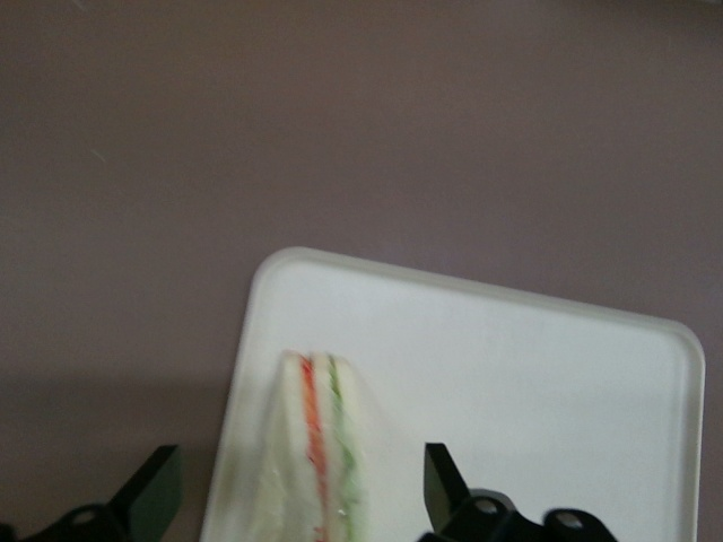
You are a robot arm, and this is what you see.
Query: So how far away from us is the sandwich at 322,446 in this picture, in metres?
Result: 0.314 metres.
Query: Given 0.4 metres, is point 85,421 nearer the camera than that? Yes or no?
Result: Yes.
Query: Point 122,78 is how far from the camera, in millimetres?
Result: 333 millimetres.
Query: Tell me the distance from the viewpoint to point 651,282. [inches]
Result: 15.0 inches.
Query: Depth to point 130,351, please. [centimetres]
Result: 30.7 centimetres.
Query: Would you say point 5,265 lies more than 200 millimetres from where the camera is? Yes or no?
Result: Yes.
